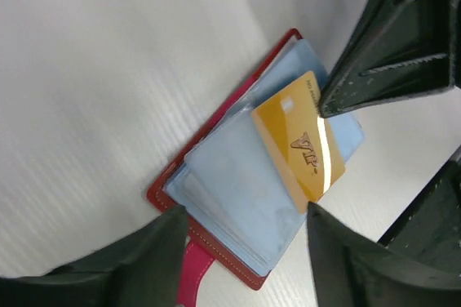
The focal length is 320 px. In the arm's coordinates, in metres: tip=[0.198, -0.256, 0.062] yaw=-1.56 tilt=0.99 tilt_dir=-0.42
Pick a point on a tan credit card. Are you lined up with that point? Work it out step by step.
Tan credit card: at (298, 137)
Where the gripper would land if it went straight down: (204, 202)
Error right in the image ≈ 0.065 m
Error up in the image ≈ 0.041 m
Image right, in the arm's axes = (cos(yaw), sin(yaw)) = (cos(-1.56), sin(-1.56)) = (0.011, -1.000)
Image up, in the arm's axes = (-sin(yaw), cos(yaw)) = (1.000, 0.011)
Move = error right × image right + error up × image up = 0.065 × (0.011, -1.000) + 0.041 × (1.000, 0.011) = (0.042, -0.065) m
Goal = tip + move = (0.198, -0.256) + (0.042, -0.065) = (0.240, -0.321) m
Distance to move = √(0.042² + (-0.065)²) = 0.077 m
Lined up (within 0.02 m)? 0.077 ≥ 0.02, so no
